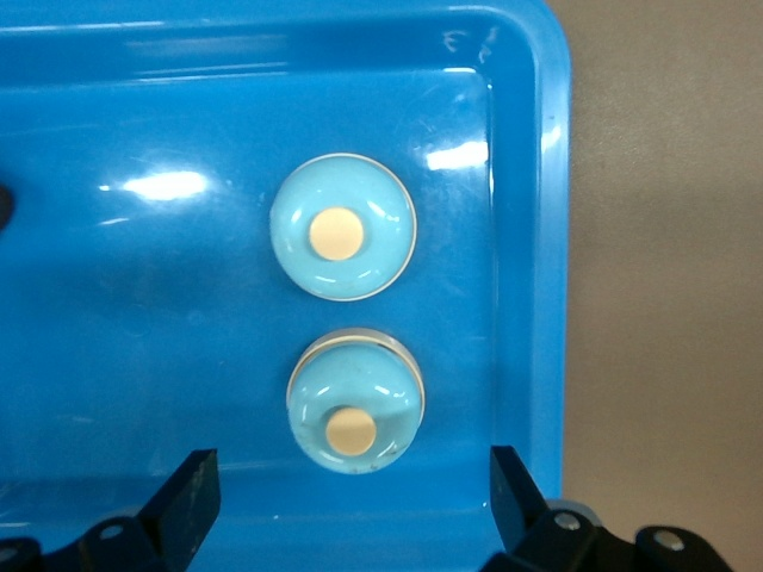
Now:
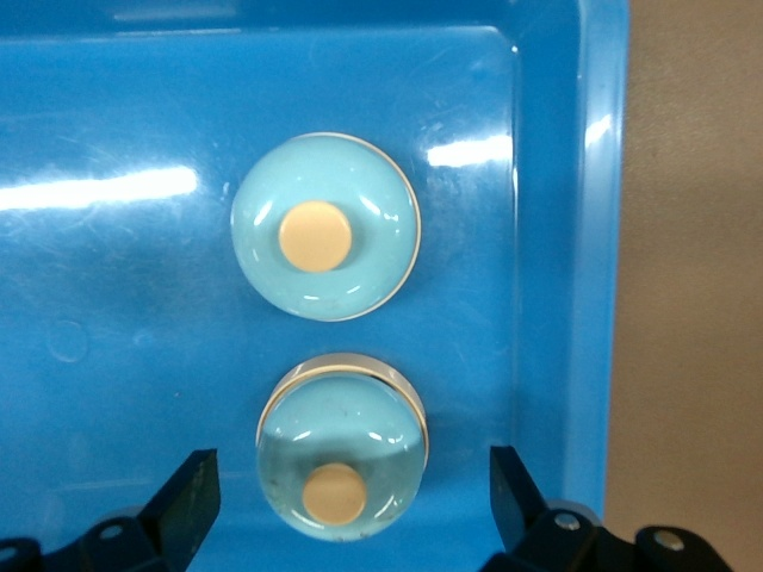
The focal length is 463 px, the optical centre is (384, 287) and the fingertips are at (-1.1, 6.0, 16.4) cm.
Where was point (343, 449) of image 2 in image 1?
[358, 399]
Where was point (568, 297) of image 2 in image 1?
[531, 281]
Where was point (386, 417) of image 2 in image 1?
[391, 376]
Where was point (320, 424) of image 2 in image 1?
[339, 380]
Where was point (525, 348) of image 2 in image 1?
[500, 325]
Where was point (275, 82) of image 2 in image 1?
[300, 113]
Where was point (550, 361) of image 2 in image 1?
[518, 334]
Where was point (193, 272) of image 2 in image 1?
[236, 263]
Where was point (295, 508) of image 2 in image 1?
[319, 445]
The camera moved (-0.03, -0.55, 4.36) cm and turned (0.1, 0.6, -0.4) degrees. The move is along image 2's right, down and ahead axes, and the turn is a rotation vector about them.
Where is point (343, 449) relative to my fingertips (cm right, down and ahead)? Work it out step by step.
Match in image 1: (358, 399)
Lens distortion: small
With the camera's turn undone = (358, 399) rotated by (-0.1, -0.6, 0.4) degrees = (352, 400)
Shift in y = 400 - 449 = -49 px
Pixels from centre = 400 - 287 = 113 px
Depth = (focal length * move down - pixels from centre * move ahead) / shift = (463 * (-0.55) - 113 * 4.36) / (-49) = (-254.65 - 492.68) / (-49) = -747.33 / (-49) = 15.3 cm
Right of the camera = (x - centre x) * depth / focal length = (343 - 384) * 15.3 / 463 = -1.4 cm
Down from the camera = (y - centre y) * depth / focal length = (449 - 287) * 15.3 / 463 = 5.4 cm
From the fingertips = (right, down, depth) - fingertips = (-1.4, 5.4, 15.3) - (-1.1, 6.0, 16.4) = (-0.3, -0.6, -1.1) cm
Between the fingers? yes
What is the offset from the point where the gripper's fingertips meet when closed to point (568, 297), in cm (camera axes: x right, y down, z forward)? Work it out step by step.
Match in image 1: (531, 281)
Lens distortion: small
With the camera's turn undone = (531, 281) rotated by (-0.1, -0.6, 0.4) degrees = (526, 283)
Shift in x = 526 - 568 = -42 px
Pixels from centre = 526 - 384 = 142 px
Depth = (focal length * move right - pixels from centre * move ahead) / shift = (463 * (-0.03) - 142 * 4.36) / (-42) = (-13.89 - 619.12) / (-42) = -633.01 / (-42) = 15.1 cm
Right of the camera = (x - centre x) * depth / focal length = (568 - 384) * 15.1 / 463 = 6.0 cm
Down from the camera = (y - centre y) * depth / focal length = (297 - 287) * 15.1 / 463 = 0.3 cm
From the fingertips = (right, down, depth) - fingertips = (6.0, 0.3, 15.1) - (-1.1, 6.0, 16.4) = (7.1, -5.7, -1.3) cm
Between the fingers? no
